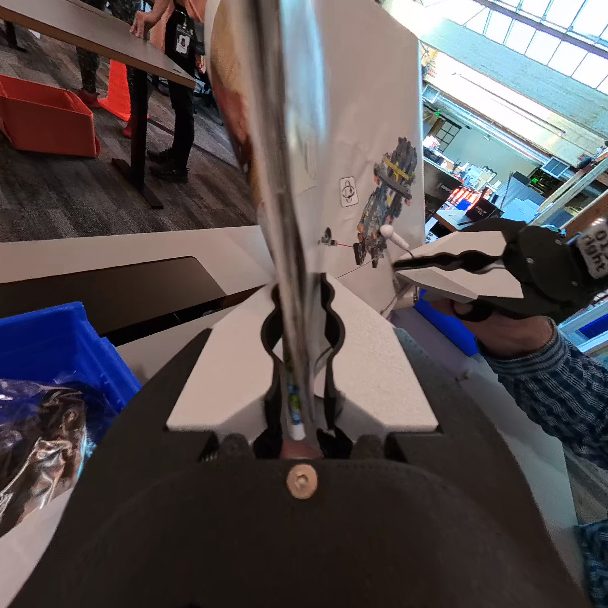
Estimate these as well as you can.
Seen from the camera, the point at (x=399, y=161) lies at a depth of 19.9 centimeters.
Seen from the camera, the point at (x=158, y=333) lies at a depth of 29.9 centimeters.
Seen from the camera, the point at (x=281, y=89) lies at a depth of 8.7 centimeters.
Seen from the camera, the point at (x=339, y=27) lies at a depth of 14.1 centimeters.
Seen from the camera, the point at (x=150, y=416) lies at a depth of 6.5 centimeters.
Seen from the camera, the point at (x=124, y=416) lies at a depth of 6.5 centimeters.
